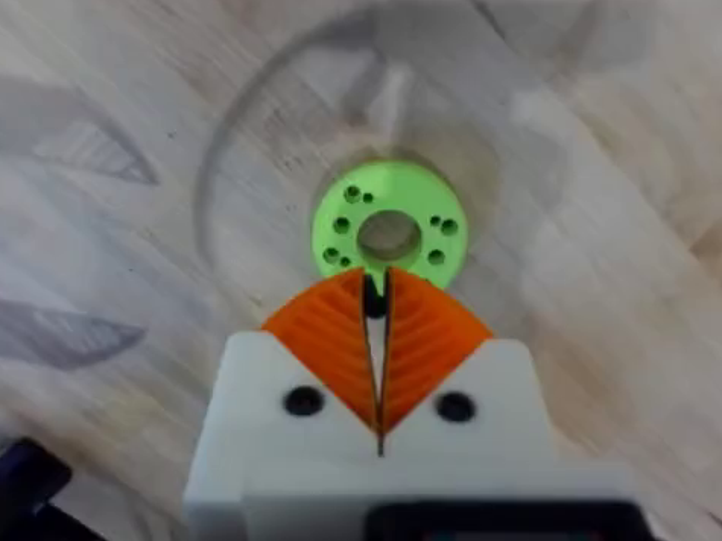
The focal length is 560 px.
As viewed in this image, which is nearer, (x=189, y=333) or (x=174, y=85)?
(x=174, y=85)

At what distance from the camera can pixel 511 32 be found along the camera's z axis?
291 mm

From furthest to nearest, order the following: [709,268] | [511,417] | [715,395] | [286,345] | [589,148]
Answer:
[715,395] → [709,268] → [589,148] → [286,345] → [511,417]

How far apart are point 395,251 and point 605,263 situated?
13.0cm

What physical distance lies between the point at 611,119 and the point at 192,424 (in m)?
0.33

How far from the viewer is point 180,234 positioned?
13.32 inches

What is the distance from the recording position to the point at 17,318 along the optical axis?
36.2 cm

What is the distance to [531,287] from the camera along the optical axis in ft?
1.14

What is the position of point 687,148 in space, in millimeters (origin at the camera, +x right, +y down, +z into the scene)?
(185, -70, 312)

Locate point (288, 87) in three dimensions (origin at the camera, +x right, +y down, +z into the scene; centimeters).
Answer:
(-4.0, -10.1, 30.4)

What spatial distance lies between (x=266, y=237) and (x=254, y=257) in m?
0.02

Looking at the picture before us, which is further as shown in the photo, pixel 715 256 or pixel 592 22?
pixel 715 256

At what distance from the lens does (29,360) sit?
374 millimetres

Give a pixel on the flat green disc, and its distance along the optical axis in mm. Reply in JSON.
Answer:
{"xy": [389, 236], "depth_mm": 331}

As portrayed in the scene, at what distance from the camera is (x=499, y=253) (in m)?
0.34

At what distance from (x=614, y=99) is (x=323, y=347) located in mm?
236

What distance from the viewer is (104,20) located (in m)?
0.29

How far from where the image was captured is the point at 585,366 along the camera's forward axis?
369 millimetres
